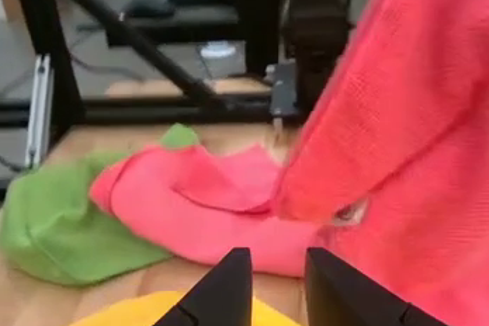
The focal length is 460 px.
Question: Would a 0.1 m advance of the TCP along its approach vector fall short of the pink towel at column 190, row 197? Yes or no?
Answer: Yes

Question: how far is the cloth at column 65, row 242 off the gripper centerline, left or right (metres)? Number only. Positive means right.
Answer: -0.174

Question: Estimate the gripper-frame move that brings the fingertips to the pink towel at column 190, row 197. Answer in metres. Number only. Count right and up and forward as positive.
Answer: (-0.060, -0.108, 0.310)

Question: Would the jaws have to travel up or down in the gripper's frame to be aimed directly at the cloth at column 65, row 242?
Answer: down

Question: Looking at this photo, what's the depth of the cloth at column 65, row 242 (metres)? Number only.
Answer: 0.419

